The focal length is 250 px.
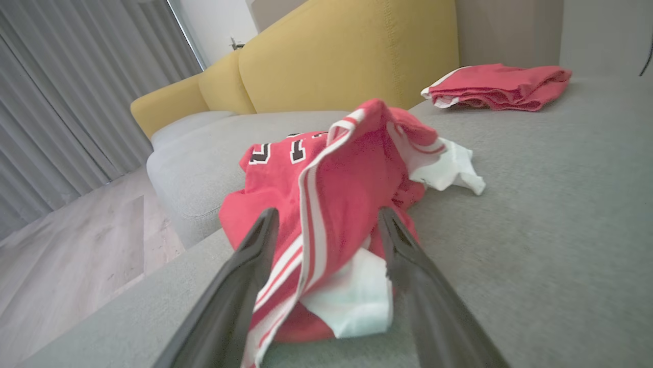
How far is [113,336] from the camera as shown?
0.684ft

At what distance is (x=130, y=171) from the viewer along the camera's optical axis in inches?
114.27

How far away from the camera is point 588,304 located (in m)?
0.119

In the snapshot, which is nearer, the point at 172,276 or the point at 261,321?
the point at 261,321

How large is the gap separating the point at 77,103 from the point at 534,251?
12.236 feet

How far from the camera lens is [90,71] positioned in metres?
2.479

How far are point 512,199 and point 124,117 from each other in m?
3.637

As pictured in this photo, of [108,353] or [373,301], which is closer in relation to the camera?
[373,301]

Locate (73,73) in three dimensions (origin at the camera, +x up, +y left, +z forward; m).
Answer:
(1.242, 2.590, 2.409)

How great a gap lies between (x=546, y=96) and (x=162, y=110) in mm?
2750

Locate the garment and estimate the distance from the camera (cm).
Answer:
(347, 168), 14.3 cm

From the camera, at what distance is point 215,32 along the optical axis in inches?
83.81

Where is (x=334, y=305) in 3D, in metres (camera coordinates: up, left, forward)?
(-0.058, -0.005, 0.130)

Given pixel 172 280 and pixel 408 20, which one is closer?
pixel 172 280

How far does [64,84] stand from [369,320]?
3713 mm

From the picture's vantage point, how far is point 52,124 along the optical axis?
7.895 ft

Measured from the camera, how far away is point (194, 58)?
2.993 meters

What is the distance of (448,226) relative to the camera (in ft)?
0.610
